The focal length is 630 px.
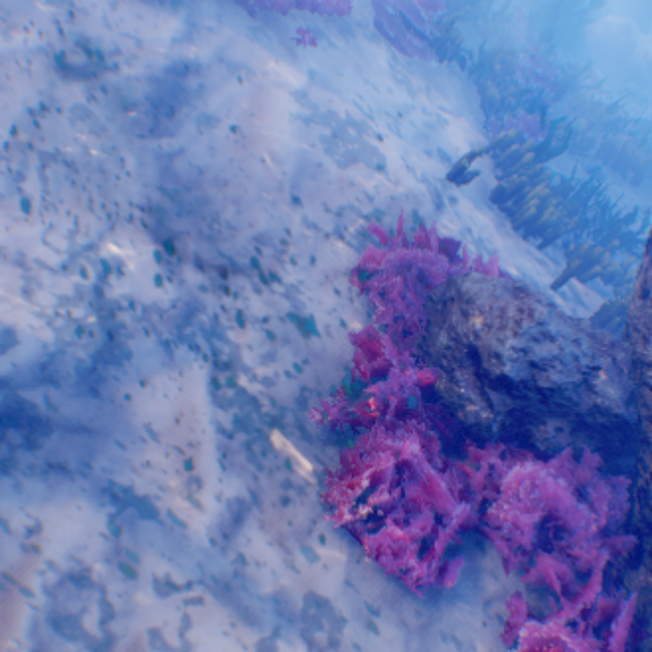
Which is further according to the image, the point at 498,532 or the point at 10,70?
the point at 10,70

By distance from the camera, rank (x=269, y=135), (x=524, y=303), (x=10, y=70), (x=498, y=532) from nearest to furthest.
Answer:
(x=498, y=532)
(x=524, y=303)
(x=10, y=70)
(x=269, y=135)

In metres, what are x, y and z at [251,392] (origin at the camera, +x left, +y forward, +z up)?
(0.62, 5.60, -0.60)

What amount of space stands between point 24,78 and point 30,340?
3.17 meters

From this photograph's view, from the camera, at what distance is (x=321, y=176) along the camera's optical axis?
7866 mm

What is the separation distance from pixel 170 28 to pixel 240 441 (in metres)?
5.45

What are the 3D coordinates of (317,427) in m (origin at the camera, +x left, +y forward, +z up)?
(0.06, 5.62, -0.92)

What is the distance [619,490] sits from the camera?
20.3ft

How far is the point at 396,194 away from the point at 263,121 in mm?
1872

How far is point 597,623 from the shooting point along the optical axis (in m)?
5.16

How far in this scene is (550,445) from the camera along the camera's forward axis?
576 cm

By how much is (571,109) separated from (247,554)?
1464cm

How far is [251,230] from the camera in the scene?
6914 millimetres

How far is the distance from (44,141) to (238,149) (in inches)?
80.1

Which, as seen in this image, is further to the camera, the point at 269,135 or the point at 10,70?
the point at 269,135

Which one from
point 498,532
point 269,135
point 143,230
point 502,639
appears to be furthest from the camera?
point 269,135

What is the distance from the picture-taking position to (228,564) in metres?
4.49

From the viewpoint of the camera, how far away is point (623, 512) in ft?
18.6

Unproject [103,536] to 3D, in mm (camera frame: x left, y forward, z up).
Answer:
(1463, 4269, -1417)

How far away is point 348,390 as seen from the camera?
19.8 feet

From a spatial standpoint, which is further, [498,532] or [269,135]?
[269,135]

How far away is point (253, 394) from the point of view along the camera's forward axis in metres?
5.59

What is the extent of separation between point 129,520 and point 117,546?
0.20 m
